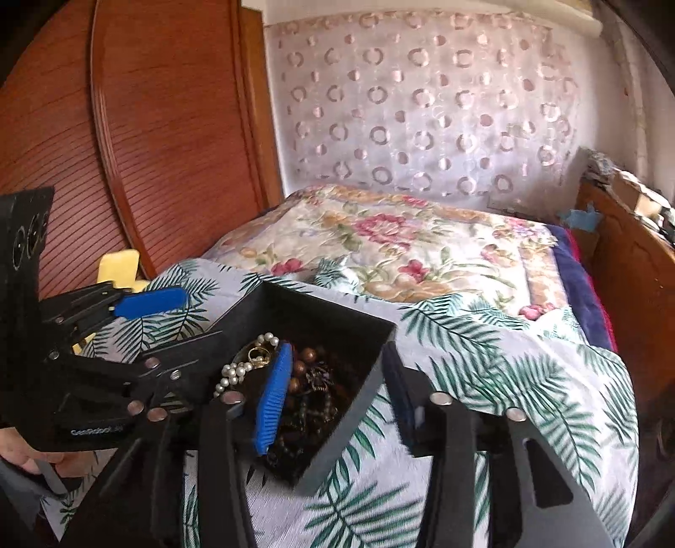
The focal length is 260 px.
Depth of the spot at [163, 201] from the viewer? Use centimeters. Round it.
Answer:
Approximately 76 centimeters.
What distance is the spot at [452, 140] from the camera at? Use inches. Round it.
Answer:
Maybe 58 inches.
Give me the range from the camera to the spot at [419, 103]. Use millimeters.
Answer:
Maybe 1405 millimeters.
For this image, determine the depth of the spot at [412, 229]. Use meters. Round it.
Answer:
I'd estimate 1.01 meters.
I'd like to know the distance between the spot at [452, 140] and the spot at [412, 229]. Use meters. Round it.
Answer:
1.04 meters
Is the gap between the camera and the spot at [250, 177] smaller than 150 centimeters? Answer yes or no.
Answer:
yes
